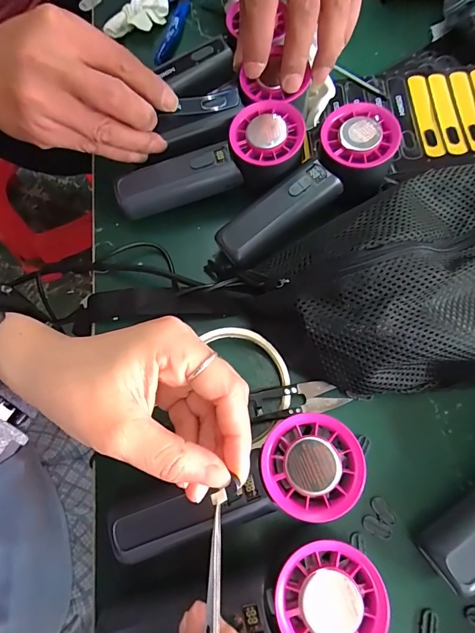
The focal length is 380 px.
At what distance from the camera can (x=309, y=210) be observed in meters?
0.294

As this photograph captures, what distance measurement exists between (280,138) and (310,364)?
0.559ft

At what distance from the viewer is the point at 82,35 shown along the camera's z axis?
244mm

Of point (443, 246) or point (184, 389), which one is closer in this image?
point (184, 389)

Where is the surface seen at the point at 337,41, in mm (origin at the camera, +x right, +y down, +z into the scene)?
(75, -207, 285)

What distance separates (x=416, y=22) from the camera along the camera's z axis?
40.6cm

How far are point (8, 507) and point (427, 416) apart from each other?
317mm

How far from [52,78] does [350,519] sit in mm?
349

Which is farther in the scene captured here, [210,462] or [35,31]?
[35,31]

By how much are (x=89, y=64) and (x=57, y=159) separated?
386mm

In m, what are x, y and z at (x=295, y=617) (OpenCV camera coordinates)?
(0.030, 0.157, 0.199)

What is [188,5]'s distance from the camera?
413 millimetres

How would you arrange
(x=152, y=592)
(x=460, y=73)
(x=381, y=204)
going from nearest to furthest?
(x=152, y=592) → (x=381, y=204) → (x=460, y=73)

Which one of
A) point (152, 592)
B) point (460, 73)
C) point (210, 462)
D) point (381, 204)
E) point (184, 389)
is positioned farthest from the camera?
point (460, 73)

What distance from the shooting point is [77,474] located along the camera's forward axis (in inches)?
13.28

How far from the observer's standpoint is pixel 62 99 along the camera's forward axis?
254mm

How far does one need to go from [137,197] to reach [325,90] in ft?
0.643

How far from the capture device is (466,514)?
233mm

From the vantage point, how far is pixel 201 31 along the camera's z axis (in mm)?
407

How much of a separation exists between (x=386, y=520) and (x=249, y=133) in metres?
0.293

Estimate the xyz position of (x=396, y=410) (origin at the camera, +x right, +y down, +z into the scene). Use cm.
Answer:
(11.6, 6.9, 27.7)

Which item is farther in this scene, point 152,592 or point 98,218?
point 98,218

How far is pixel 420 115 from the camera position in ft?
1.148
